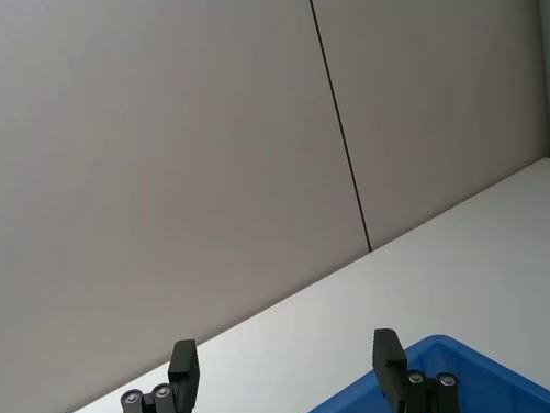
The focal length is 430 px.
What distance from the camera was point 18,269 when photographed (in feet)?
1.455

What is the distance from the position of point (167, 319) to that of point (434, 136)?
477mm

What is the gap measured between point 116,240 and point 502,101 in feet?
2.115

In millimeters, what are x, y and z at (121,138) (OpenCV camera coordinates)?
(-171, -75, 474)

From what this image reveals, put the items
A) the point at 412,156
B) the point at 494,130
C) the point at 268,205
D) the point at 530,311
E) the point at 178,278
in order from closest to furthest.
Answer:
the point at 530,311, the point at 178,278, the point at 268,205, the point at 412,156, the point at 494,130

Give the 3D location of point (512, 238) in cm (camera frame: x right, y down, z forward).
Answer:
(31.5, 4.3, 58.2)

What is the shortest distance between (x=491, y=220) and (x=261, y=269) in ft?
1.138

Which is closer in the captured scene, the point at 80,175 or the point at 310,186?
the point at 80,175

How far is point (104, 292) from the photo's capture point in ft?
1.609

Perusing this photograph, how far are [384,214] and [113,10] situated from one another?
18.00 inches

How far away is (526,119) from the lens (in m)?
0.760

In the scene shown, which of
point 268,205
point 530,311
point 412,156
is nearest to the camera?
point 530,311

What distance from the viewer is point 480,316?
46.2 centimetres

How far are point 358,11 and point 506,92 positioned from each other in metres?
0.319

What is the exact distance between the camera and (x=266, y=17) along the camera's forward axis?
20.73 inches

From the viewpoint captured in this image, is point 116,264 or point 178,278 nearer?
point 116,264

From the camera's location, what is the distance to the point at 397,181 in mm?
664

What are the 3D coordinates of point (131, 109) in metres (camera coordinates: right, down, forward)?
(-0.159, -0.108, 0.473)

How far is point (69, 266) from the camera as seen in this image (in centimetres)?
46.8

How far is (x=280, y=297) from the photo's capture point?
1.980 ft

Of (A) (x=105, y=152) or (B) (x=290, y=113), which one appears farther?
(B) (x=290, y=113)

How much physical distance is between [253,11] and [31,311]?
425 mm

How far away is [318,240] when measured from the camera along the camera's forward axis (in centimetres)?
61.7
